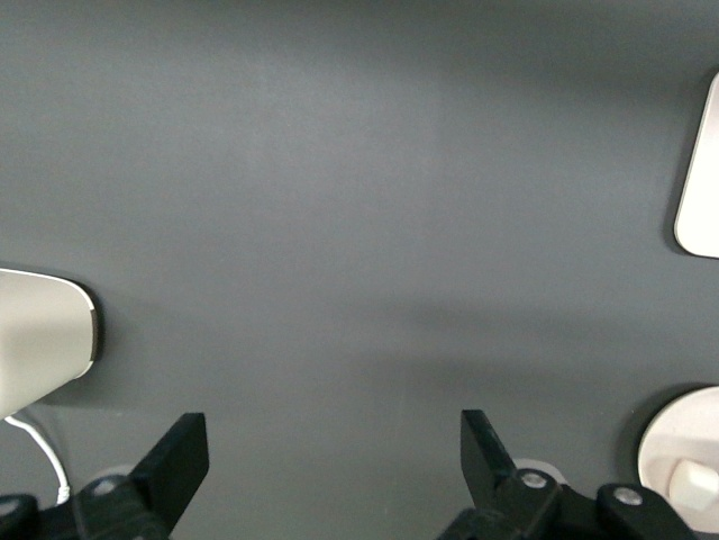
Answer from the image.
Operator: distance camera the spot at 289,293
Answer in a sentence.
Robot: It's 551 millimeters away.
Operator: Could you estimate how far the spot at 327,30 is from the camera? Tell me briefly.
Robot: Around 496 millimeters.
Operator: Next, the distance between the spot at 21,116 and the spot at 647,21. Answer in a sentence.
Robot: It's about 739 millimeters.
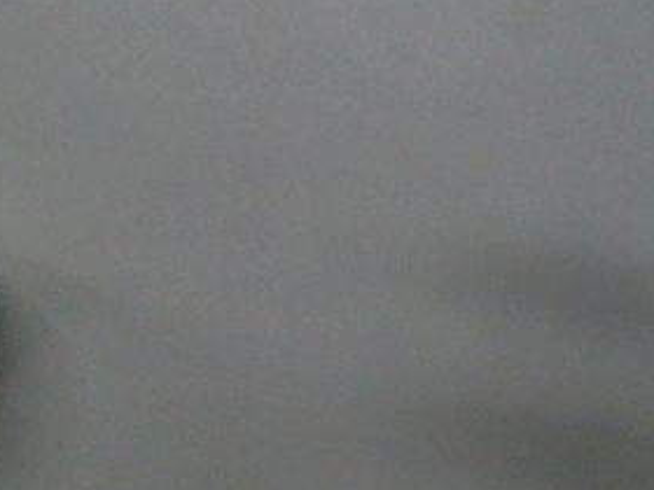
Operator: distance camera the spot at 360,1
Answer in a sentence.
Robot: It's 491 millimeters away.
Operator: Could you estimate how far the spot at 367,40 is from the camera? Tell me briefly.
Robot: Around 494 millimeters.
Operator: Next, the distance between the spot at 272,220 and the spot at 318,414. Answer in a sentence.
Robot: It's about 121 millimeters.
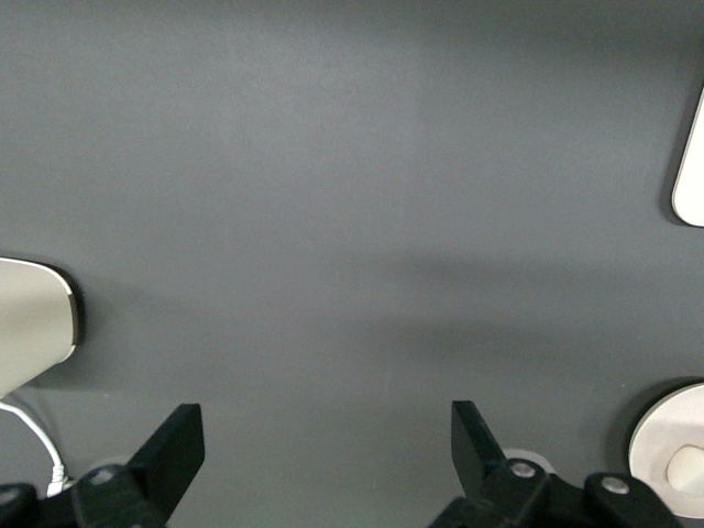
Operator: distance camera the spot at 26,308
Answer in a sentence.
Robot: It's 463 millimeters away.
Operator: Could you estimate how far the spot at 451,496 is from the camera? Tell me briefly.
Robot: Around 593 millimeters.
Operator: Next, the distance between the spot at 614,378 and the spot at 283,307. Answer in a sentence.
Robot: It's about 430 millimeters.
